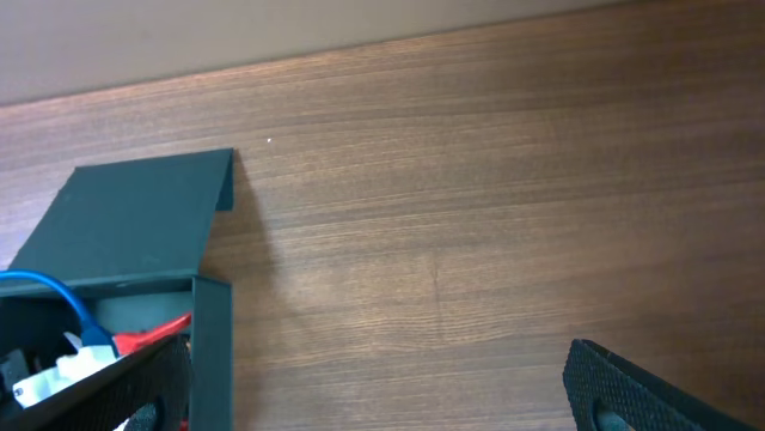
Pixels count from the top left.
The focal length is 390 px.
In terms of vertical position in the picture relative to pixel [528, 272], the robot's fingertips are further down.
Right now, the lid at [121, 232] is 0.403 metres from the gripper tips.
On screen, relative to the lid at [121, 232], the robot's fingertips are lower.
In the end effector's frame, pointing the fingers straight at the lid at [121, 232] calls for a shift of 0.268 metres to the left and 0.111 metres down.
